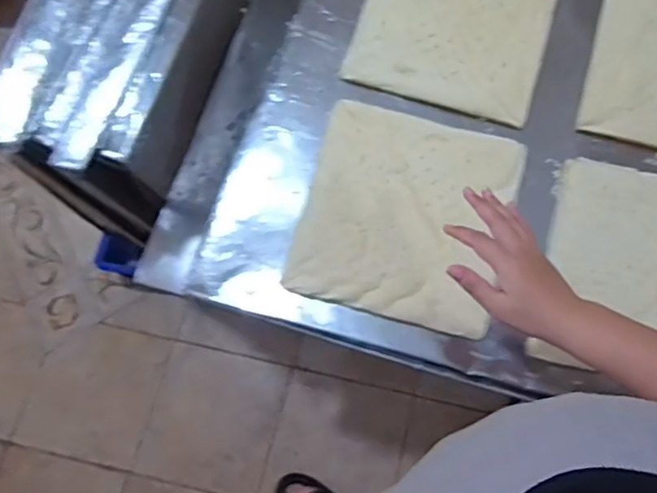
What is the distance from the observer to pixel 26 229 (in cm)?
163.9

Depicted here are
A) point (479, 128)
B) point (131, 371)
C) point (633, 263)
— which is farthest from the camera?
point (131, 371)

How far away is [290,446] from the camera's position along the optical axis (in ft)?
4.69

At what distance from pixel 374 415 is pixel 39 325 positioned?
2.787ft

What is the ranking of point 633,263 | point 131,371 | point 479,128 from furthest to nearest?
point 131,371 > point 479,128 > point 633,263

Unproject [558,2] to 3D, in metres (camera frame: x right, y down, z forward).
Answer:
(0.312, -0.331, 0.708)

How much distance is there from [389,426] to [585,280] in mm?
841

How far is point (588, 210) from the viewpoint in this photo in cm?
66.1

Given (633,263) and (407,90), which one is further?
(407,90)

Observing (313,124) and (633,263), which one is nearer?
(633,263)

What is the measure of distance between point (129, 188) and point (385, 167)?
33.4cm

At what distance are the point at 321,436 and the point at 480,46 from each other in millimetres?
1023

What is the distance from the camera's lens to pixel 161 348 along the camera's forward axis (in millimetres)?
1492

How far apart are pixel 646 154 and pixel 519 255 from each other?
294mm

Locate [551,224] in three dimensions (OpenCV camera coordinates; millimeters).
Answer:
(276, -27, 672)

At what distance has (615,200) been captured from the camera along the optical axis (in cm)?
65.5

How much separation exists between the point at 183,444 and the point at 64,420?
28.5cm

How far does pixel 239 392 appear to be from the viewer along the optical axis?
4.770 feet

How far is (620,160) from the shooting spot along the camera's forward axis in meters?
0.67

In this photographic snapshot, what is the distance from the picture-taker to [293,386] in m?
1.46

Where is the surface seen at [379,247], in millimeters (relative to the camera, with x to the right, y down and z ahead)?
(65, 0, 685)

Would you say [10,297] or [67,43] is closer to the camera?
[67,43]

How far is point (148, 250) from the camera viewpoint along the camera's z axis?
2.598 ft
